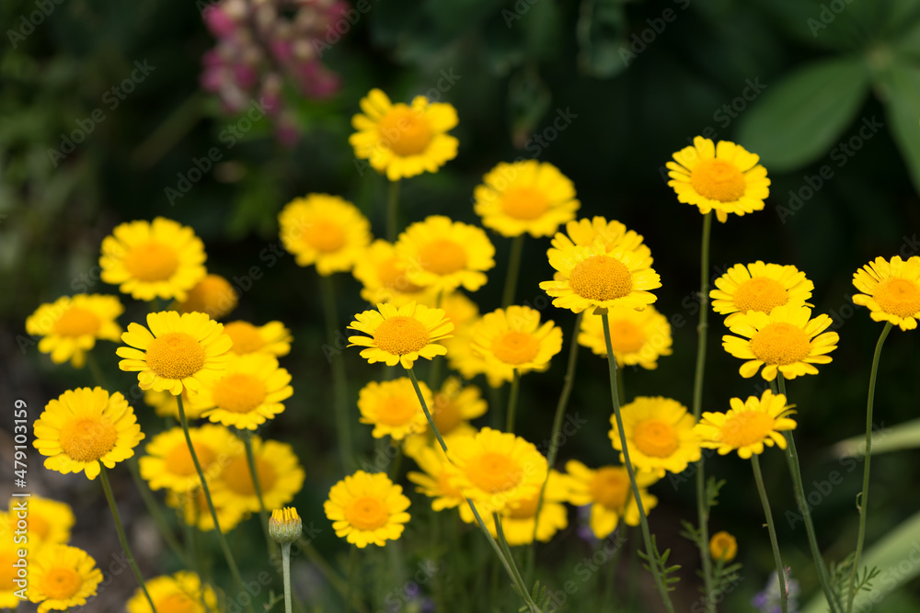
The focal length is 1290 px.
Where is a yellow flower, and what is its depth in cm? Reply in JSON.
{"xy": [601, 278], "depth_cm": 38.3}
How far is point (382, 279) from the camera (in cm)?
48.6
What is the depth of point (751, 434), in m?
0.37
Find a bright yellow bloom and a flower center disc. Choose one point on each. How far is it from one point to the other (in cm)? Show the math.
Bright yellow bloom: pixel (781, 342), depth: about 37.5 cm
Flower center disc: pixel (780, 344), depth: about 37.4 cm
Gap in the image plane: about 0.1 cm
Depth gap = 37.5 - 37.4 = 0.1 cm
Total distance = sqrt(gap in the image plane^2 + depth gap^2) = sqrt(0.1^2 + 0.1^2) = 0.1 cm
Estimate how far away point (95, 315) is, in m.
0.48
